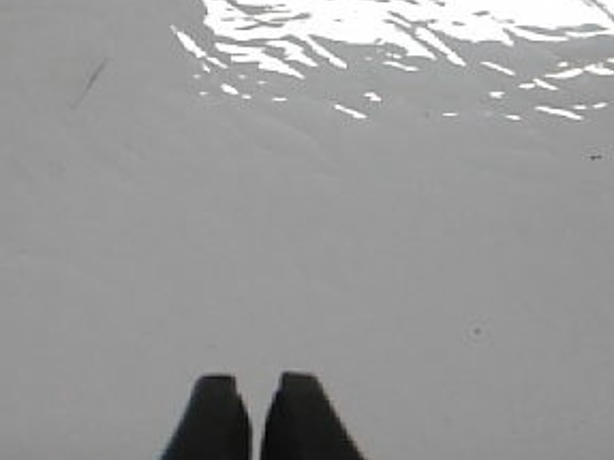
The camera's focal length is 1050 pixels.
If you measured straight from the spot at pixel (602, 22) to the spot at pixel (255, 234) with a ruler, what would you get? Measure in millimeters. About 126 mm.
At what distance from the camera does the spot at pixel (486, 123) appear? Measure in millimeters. 308 mm or so.
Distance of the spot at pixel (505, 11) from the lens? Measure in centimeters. 31.9 cm from the camera.
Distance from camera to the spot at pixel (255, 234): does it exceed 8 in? yes
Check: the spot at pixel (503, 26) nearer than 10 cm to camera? no
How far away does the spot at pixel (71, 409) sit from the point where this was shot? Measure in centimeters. The depth is 26.6 cm.
